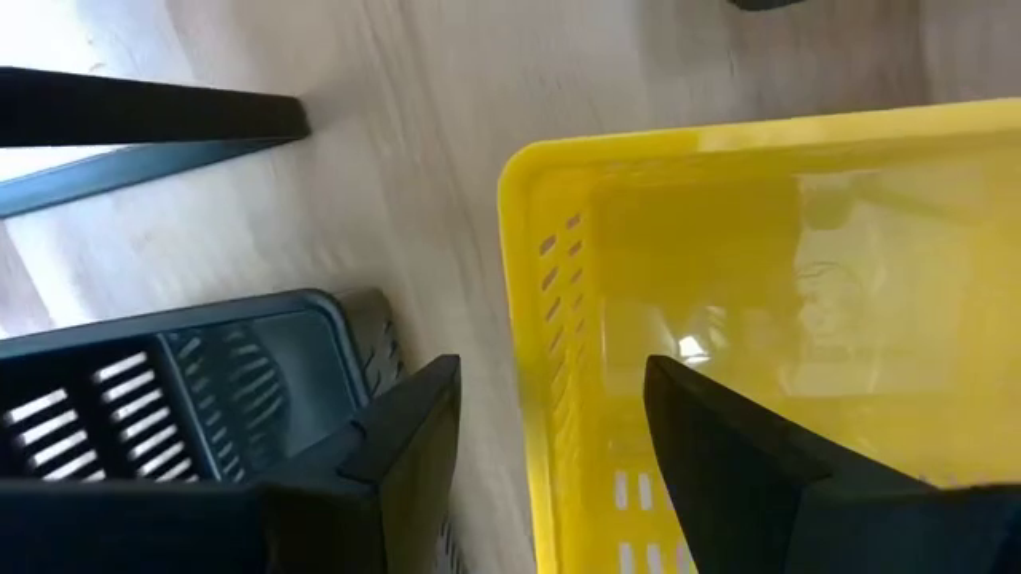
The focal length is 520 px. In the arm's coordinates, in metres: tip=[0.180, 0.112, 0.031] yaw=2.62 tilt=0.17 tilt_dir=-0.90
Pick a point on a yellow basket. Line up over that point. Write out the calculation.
Yellow basket: at (785, 252)
Where the gripper would land: (561, 381)
Gap right in the picture: about 0.056 m
Gap up in the picture: about 0.021 m
Picture right, in the arm's axes = (cos(yaw), sin(yaw)) = (cos(2.62), sin(2.62)) = (-0.867, 0.498)
Picture up, in the arm's axes = (-sin(yaw), cos(yaw)) = (-0.498, -0.867)
Move = gap right * picture right + gap up * picture up = 0.056 * (-0.867, 0.498) + 0.021 * (-0.498, -0.867) = (-0.059, 0.010) m
New position = tip + move = (0.180, 0.112) + (-0.059, 0.010) = (0.121, 0.122) m
Distance to move = sqrt((-0.059)^2 + 0.010^2) = 0.060 m
Lined up to begin with (within 0.02 m)? 0.060 >= 0.02, so no
